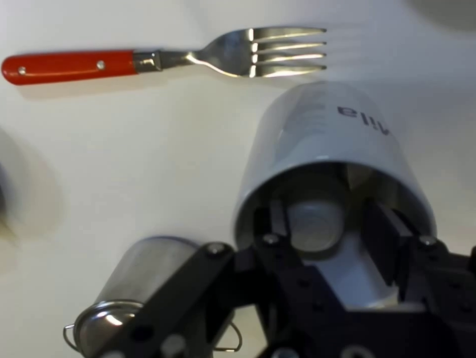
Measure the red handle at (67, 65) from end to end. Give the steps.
True span ~ 8.0 cm
Opposite edges: (2, 71), (132, 61)
Apparent span = sqrt((132 - 2)**2 + (71 - 61)**2) = 130 px
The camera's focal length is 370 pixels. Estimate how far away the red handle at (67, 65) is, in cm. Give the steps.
Distance from the camera = focal length * true span / apparent span = 370 * 8.0 / 130 = 22.8 cm
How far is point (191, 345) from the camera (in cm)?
9.2
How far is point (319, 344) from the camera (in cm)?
7.5
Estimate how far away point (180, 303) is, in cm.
9.5
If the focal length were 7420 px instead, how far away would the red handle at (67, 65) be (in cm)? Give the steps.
Distance from the camera = focal length * true span / apparent span = 7420 * 8.0 / 130 = 456.6 cm
